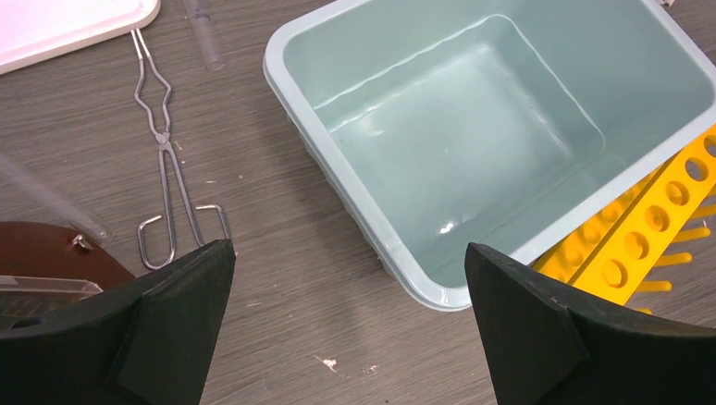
Q: Which would the camera see as farther away: the surface at (619,400) or the surface at (374,398)? Reply in plain English.
A: Probably the surface at (374,398).
Q: Check whether the distance from the camera to the surface at (618,18) is below 0.15 metres.
A: no
Q: How far away from the viewer does the surface at (364,6) sit? Reply in plain English.
A: I'd say 0.27 metres.
Q: Taking 0.7 metres as the threshold, is the surface at (117,194) beyond it from the camera?
A: no
Q: What is the depth value of the surface at (663,100)? Reply in plain English.
A: It's about 0.33 metres away.
Q: How far is the surface at (273,335) from where the picture was taken? Reply in plain English.
A: The surface at (273,335) sits about 0.35 metres away.
